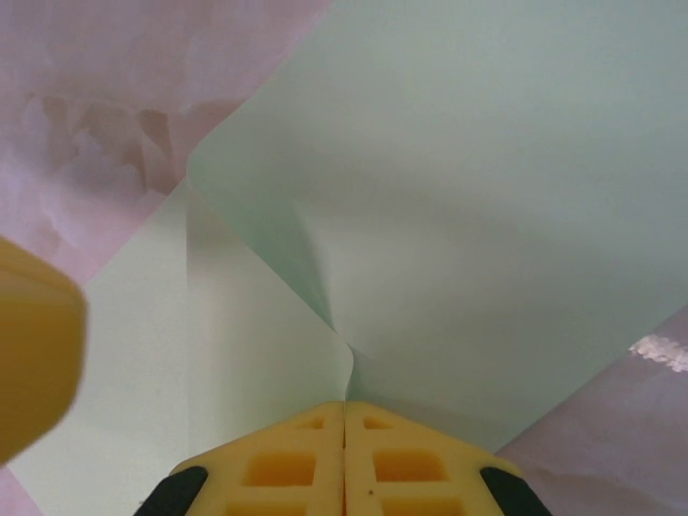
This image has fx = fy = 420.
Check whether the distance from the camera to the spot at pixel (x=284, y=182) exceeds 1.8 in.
yes

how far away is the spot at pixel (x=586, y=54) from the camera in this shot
3.2 in

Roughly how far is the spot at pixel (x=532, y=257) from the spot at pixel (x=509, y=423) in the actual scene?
1.3 in

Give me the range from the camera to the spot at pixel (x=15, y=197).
4.9 in

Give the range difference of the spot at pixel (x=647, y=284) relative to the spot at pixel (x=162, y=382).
-1.2 in

